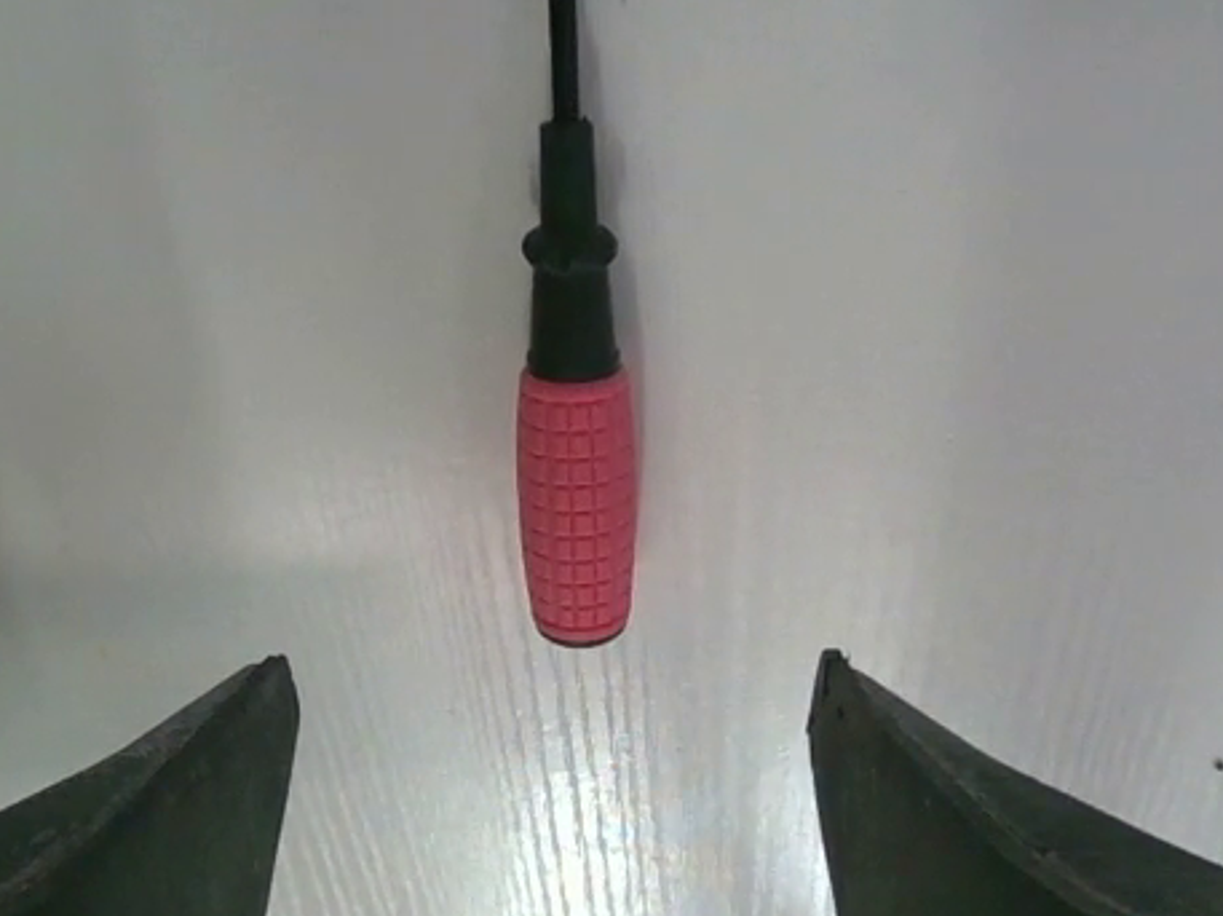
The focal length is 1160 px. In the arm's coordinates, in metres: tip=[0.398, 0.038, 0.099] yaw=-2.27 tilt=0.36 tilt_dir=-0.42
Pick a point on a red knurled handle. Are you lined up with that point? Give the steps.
Red knurled handle: pixel (574, 419)
Where the gripper would land: (591, 458)
Error right in the picture ≈ -0.003 m
Error up in the picture ≈ 0.007 m
Picture right, in the arm's axes = (cos(yaw), sin(yaw)) = (cos(-2.27), sin(-2.27)) = (-0.644, -0.765)
Picture up, in the arm's axes = (-sin(yaw), cos(yaw)) = (0.765, -0.644)
Move = error right * picture right + error up * picture up = -0.003 * (-0.644, -0.765) + 0.007 * (0.765, -0.644) = (0.007, -0.002) m
Target = tip + move = (0.398, 0.038) + (0.007, -0.002) = (0.405, 0.036) m
Distance to move = sqrt(0.007^2 + (-0.002)^2) = 0.007 m
Lined up (within 0.02 m)? 0.007 < 0.02, so yes
